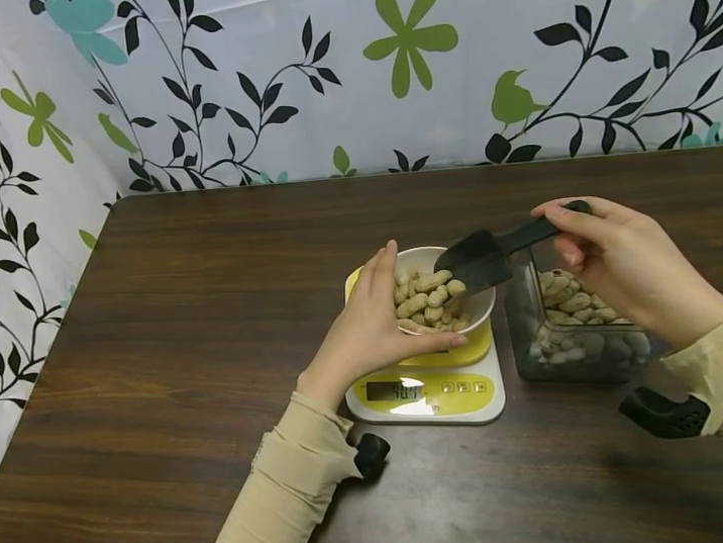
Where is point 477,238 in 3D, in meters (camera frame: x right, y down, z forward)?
(0.100, -0.033, 0.455)

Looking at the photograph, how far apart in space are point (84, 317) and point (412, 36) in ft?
1.806

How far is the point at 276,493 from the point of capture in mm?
360

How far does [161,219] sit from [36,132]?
0.685ft

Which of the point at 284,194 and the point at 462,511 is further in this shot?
the point at 284,194

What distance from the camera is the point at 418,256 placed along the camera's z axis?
523mm

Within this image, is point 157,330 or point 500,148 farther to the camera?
point 500,148

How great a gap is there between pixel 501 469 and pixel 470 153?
0.450 meters

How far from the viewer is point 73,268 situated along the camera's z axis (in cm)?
62.2

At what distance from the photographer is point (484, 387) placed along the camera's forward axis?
1.607ft

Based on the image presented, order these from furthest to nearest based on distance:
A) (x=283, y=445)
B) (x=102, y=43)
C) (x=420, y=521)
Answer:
(x=102, y=43), (x=420, y=521), (x=283, y=445)

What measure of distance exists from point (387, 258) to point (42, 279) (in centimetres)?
44.0

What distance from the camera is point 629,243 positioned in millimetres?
362

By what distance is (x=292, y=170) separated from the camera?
704 millimetres

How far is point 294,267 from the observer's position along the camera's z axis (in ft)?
2.055

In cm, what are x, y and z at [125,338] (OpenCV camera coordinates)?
(-29.3, 9.3, 56.8)

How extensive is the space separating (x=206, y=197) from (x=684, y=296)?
2.000 ft

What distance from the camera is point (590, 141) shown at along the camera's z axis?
69.8 cm

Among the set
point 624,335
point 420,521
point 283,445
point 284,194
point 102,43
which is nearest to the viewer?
point 283,445

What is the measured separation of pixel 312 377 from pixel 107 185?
1.772 feet

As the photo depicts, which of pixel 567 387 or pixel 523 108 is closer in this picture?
pixel 567 387

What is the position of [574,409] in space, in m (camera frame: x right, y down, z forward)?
(0.191, 0.140, 0.486)

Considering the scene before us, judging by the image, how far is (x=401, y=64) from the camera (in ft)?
1.929
